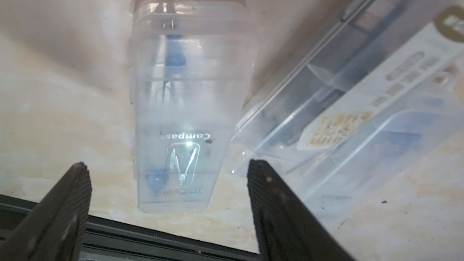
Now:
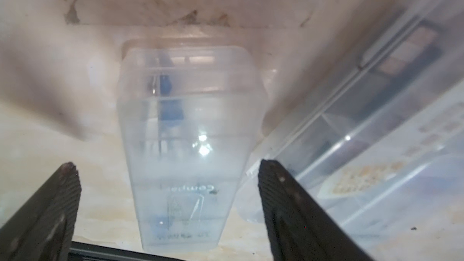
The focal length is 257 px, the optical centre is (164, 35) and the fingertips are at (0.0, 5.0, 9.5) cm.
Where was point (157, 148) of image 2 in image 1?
[161, 94]
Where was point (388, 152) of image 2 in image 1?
[359, 100]
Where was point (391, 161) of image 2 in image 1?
[361, 110]
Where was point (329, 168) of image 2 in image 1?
[309, 116]
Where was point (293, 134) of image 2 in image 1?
[280, 86]
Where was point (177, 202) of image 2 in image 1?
[175, 152]
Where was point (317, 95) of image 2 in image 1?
[303, 51]
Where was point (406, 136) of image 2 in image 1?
[375, 84]
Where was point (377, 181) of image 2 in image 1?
[348, 133]
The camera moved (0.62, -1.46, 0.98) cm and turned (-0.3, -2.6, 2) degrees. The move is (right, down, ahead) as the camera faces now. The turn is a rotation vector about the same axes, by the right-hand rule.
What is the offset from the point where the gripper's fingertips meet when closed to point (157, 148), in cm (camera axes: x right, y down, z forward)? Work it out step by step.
Same point in image 1: (161, 94)
Lens distortion: small
Corrected for the turn = (161, 94) rotated by (0.3, 2.6, -2) degrees = (175, 92)
Shift in y = 92 − 148 = -56 px
Pixels from centre = 92 − 35 = 57 px
Depth = (focal length × move down − pixels from centre × move ahead) / shift = (257 × (-1.46) − 57 × 0.98) / (-56) = (-375.22 − 55.86) / (-56) = -431.08 / (-56) = 7.7 cm
Right of the camera ≈ -0.2 cm
Down from the camera ≈ 3.2 cm
From the fingertips = (right, down, depth) − fingertips = (-0.2, 3.2, 7.7) − (0.0, 5.0, 9.5) = (-0.2, -1.8, -1.8) cm
Between the fingers? no
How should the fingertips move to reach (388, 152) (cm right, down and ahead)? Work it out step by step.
Same point in image 1: (359, 100)
Lens distortion: small
Corrected for the turn = (359, 100) rotated by (0.3, 2.6, -2) degrees = (380, 94)
Shift in y = 94 − 152 = -58 px
Pixels from centre = 94 − 35 = 59 px
Depth = (focal length × move down − pixels from centre × move ahead) / shift = (257 × (-1.46) − 59 × 0.98) / (-58) = (-375.22 − 57.82) / (-58) = -433.04 / (-58) = 7.5 cm
Right of the camera ≈ 6.5 cm
Down from the camera ≈ 3.2 cm
From the fingertips = (right, down, depth) − fingertips = (6.5, 3.2, 7.5) − (0.0, 5.0, 9.5) = (6.5, -1.8, -2.0) cm
Between the fingers? no
